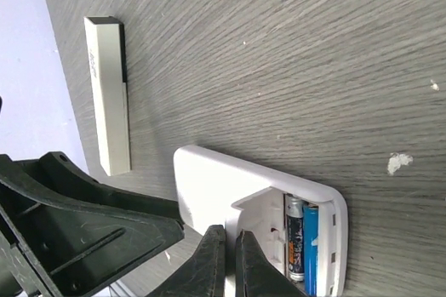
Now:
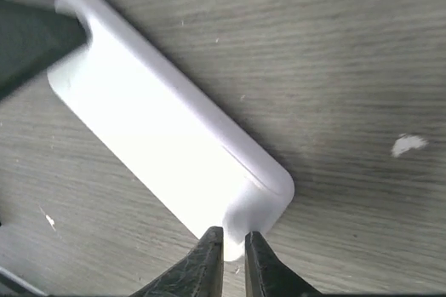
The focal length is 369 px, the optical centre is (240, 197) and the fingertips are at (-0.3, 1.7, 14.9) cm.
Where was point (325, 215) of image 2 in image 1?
[346, 238]
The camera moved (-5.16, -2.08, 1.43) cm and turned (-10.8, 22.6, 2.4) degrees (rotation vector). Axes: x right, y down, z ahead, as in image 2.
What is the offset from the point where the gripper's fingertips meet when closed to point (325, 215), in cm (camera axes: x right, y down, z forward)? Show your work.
Same point in image 1: (346, 238)
Lens distortion: small
With the camera's turn undone = (346, 238) rotated by (10.8, -22.6, -2.4) degrees = (197, 166)
Parallax in x = 197 − 325 = -128 px
Pixels from centre = 197 − 240 = -43 px
Depth = (focal length × move right − pixels from centre × move ahead) / parallax = (369 × (-5.16) − (-43) × 1.43) / (-128) = (-1904.04 − (-61.49)) / (-128) = -1842.55 / (-128) = 14.4 cm
Right of the camera = (x − centre x) × depth / focal length = (325 − 240) × 14.4 / 369 = 3.3 cm
Down from the camera = (y − centre y) × depth / focal length = (215 − 197) × 14.4 / 369 = 0.7 cm
From the fingertips = (right, down, depth) − fingertips = (3.3, 0.7, 14.4) − (-0.3, 1.7, 14.9) = (3.6, -1.0, -0.5) cm
If I closed now, would that point be between the fingertips? maybe
